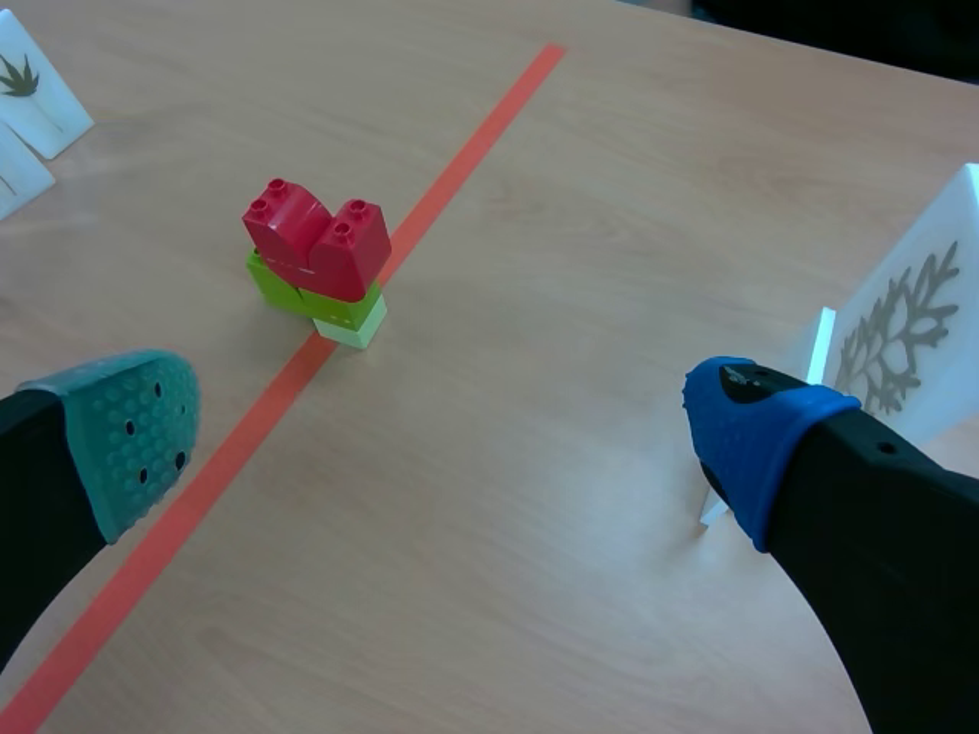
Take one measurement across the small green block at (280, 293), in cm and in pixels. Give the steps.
Physical size ~ 4.5 cm
Edge pixels: (246, 262), (303, 314)
Size in pixels = sqrt((303 - 246)**2 + (314 - 262)**2) = 77 px
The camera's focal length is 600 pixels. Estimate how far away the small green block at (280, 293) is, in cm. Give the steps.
Distance = focal length * physical size / size in pixels = 600 * 4.5 / 77 = 35.1 cm
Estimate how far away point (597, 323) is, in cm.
38.3
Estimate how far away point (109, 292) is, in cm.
40.0
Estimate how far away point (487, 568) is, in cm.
30.7
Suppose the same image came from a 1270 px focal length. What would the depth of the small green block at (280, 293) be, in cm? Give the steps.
Distance = focal length * physical size / size in pixels = 1270 * 4.5 / 77 = 74.2 cm
